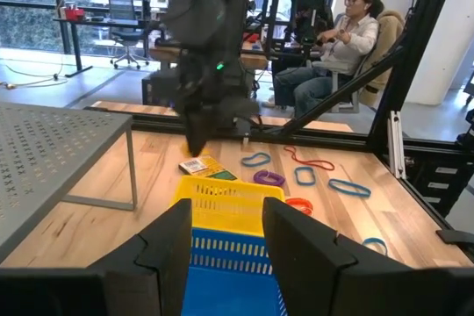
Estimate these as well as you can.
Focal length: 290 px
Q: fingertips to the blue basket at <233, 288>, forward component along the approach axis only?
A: 164 millimeters
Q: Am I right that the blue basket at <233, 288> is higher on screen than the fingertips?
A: No
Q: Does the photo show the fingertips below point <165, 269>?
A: No
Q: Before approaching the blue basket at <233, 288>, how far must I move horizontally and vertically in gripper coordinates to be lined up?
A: Right: 23 millimeters; down: 198 millimeters
